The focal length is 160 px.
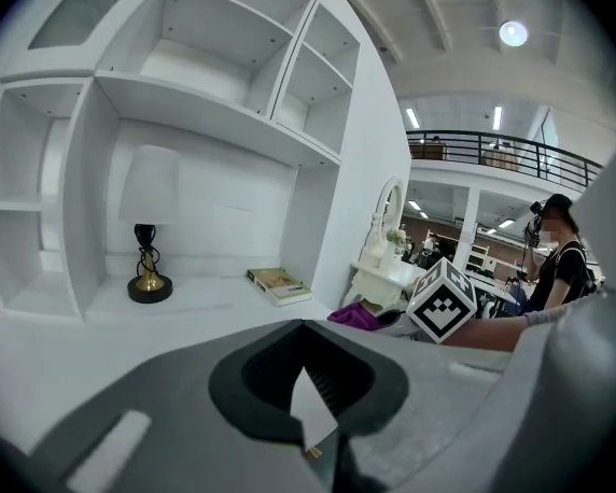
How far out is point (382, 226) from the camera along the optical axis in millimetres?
1651

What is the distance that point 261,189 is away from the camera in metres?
0.616

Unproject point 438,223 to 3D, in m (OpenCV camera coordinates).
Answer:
(4.217, -0.705, 4.442)

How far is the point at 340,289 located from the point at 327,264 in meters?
0.364

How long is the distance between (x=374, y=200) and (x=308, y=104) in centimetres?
91.3

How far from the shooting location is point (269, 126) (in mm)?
331

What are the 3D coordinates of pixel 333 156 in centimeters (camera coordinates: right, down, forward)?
(8.6, -29.6, 49.0)

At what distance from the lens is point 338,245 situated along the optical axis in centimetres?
109.8

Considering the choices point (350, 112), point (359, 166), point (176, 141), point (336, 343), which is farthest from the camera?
point (359, 166)

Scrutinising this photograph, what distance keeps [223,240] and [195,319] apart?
0.314 meters

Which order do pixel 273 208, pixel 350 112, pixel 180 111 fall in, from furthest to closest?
pixel 273 208
pixel 350 112
pixel 180 111

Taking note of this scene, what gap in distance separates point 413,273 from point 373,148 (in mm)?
1117

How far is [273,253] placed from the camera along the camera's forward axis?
0.749 m

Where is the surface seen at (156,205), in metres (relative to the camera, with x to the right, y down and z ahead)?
(-0.328, -0.088, 0.265)

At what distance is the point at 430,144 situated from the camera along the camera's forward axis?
2897 mm

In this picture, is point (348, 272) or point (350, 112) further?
point (348, 272)

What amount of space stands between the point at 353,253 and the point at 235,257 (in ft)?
3.072

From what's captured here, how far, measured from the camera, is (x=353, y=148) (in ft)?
2.981

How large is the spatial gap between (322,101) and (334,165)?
0.331 metres

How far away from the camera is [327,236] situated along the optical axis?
23.28 inches

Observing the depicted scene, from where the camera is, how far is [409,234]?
5.177 metres

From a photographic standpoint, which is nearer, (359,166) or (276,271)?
(276,271)
